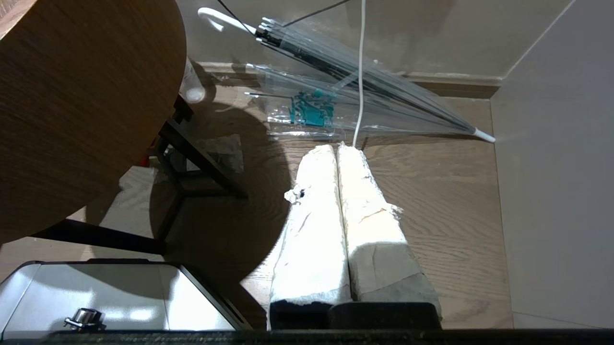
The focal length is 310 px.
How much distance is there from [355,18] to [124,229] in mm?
714

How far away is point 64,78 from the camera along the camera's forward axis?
0.683ft

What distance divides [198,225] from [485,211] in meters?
0.686

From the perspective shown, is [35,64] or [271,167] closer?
[35,64]

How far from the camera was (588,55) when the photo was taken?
0.484 meters

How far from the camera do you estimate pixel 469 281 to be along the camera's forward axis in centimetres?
69.2

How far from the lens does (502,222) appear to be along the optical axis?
27.98 inches

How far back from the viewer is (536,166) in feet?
1.962

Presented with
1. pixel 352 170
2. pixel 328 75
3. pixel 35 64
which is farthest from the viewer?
pixel 328 75

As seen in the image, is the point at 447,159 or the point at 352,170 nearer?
the point at 352,170

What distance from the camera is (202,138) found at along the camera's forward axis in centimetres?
80.4

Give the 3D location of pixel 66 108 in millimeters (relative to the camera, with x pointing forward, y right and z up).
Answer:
(220, -176, 47)

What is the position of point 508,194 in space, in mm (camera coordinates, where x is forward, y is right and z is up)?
(692, 453, -48)

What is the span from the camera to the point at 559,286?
1.705 ft

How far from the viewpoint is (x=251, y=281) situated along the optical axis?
702mm

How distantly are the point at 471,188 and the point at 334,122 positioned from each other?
0.371m

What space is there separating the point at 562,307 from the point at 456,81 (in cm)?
52.3

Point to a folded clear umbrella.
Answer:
(369,97)
